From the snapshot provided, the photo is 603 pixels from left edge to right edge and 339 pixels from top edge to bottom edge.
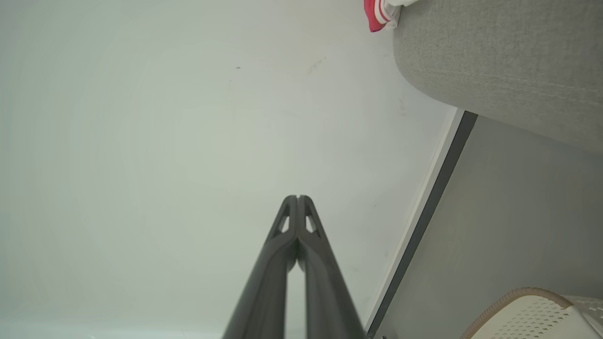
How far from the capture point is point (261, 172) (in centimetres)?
61.5

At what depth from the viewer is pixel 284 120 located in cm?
55.1

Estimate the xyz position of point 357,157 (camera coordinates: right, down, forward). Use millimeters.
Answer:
(157, -81, 607)

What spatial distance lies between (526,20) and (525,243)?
1.575 ft

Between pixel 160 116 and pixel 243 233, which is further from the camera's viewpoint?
pixel 243 233

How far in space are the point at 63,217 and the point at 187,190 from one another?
0.394m

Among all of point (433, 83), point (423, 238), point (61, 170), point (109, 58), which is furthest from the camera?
point (423, 238)

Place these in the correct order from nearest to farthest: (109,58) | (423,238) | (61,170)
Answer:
(109,58) < (61,170) < (423,238)

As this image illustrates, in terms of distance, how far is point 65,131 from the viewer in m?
0.527

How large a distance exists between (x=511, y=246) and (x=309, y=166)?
1.602ft

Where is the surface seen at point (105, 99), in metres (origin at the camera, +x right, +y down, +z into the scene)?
(-0.432, -0.200, 0.501)

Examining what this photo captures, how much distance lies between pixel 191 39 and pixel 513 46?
1.711 ft

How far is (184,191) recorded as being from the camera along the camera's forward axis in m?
0.630

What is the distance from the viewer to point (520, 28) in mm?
148

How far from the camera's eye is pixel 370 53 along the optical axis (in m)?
0.488

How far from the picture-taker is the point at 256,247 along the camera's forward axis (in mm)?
745

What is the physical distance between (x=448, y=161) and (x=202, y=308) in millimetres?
1002

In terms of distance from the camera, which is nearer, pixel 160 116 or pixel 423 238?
pixel 160 116

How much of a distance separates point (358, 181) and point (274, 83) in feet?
1.110

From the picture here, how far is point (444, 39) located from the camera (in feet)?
0.747

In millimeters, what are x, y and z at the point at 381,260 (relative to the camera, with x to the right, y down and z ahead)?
(297, 260, 809)

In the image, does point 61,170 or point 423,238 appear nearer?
point 61,170

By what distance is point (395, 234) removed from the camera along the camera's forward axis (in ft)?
2.468
